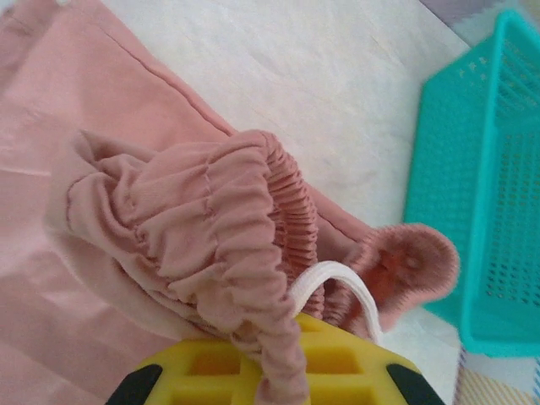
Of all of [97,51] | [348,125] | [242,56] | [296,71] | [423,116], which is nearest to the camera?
[97,51]

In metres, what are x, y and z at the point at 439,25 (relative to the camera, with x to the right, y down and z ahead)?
(0.235, -0.244, 0.459)

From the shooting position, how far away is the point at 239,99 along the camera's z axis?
0.295m

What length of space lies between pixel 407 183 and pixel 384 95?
113mm

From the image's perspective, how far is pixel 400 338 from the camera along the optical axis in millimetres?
414

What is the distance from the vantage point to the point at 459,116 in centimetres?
35.6

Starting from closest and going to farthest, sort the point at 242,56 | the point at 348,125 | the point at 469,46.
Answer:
the point at 242,56 < the point at 348,125 < the point at 469,46

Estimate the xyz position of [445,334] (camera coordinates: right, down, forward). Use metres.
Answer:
(0.249, 0.187, 0.467)

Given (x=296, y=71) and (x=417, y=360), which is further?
(x=417, y=360)

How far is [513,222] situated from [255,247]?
0.558 metres

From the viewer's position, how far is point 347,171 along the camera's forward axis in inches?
14.38

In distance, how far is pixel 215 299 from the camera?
6.7 cm

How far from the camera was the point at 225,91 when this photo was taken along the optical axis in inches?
11.33

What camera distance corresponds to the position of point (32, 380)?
0.206 metres

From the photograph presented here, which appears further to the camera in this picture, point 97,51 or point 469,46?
point 469,46

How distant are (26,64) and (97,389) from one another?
22.1cm

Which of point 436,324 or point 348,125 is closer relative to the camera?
point 348,125

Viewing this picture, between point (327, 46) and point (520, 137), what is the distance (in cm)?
36.3

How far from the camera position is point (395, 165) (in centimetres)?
40.8

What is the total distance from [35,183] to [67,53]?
92 mm

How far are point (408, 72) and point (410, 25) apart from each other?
0.060 meters

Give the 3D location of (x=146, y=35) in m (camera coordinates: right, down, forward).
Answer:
(-0.095, -0.128, 0.252)

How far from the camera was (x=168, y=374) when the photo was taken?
6.0 cm
